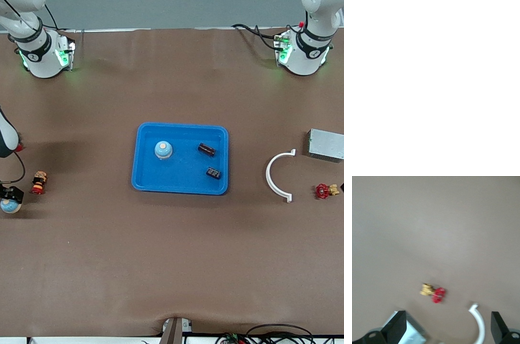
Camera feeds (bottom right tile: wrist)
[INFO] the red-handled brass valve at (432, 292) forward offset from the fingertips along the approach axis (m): 0.289
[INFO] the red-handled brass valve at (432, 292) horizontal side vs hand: left
